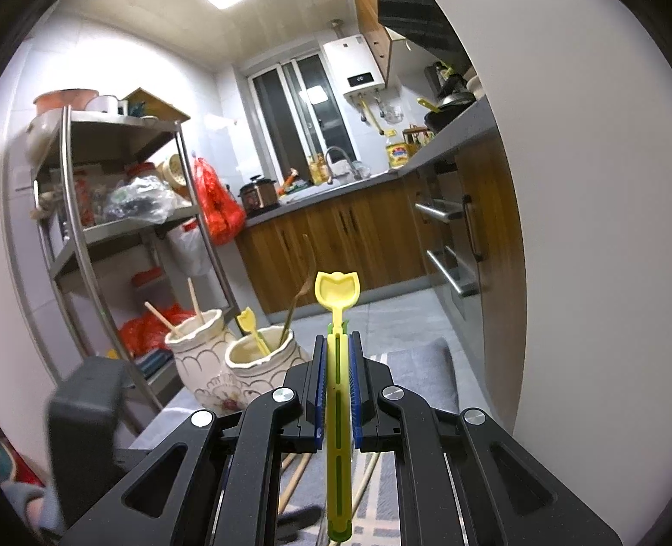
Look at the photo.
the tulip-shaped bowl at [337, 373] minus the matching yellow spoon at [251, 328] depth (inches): -7.2
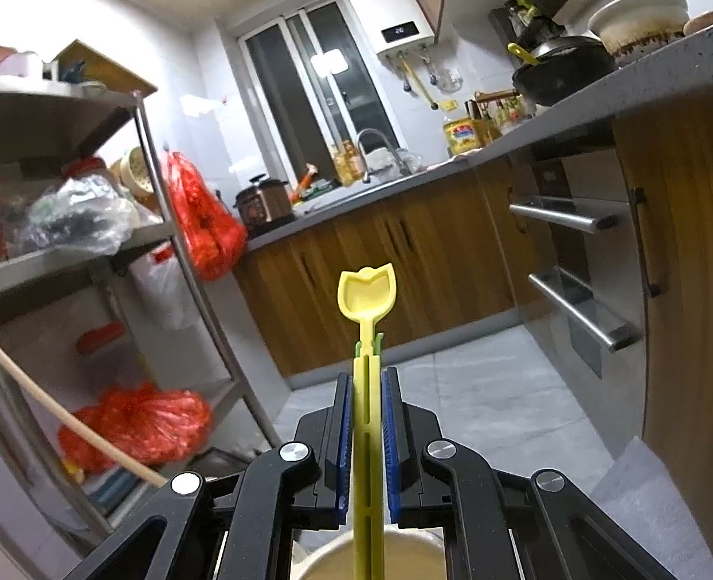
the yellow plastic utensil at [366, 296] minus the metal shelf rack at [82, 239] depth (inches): -13.2
